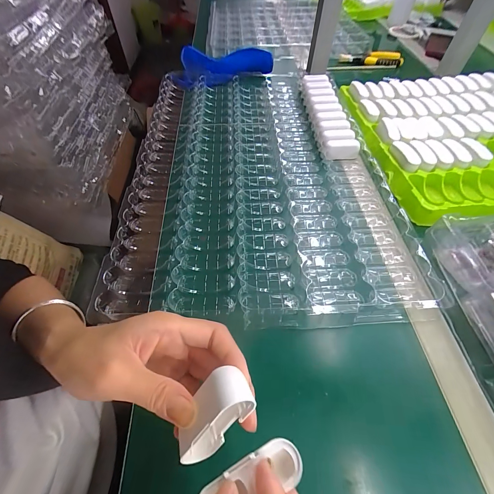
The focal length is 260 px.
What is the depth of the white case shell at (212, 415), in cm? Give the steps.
Opposite edges: (249, 386), (179, 461)
True size ≈ 6.2 cm
Size in pixels = √((249 − 179)² + (461 − 386)²) = 103 px
Depth = focal length × true size ÷ size in pixels = 260 × 6.2 ÷ 103 = 15.7 cm
